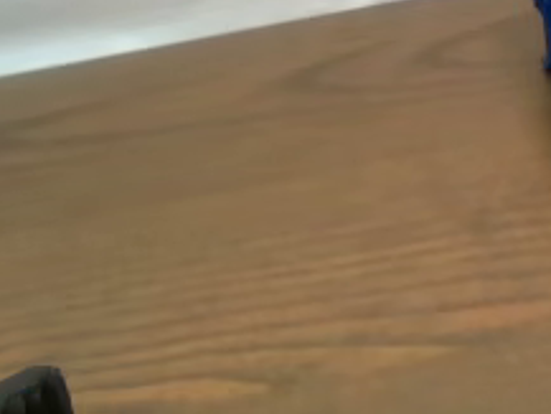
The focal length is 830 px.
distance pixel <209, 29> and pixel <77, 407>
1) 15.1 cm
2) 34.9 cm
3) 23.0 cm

2

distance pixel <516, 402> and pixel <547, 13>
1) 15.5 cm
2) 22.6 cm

2

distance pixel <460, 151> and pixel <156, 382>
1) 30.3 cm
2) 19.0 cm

2

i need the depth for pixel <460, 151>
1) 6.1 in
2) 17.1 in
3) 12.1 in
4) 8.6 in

2

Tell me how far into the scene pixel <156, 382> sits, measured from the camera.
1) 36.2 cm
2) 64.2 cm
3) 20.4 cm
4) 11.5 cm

1

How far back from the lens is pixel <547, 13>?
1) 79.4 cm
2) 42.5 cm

2

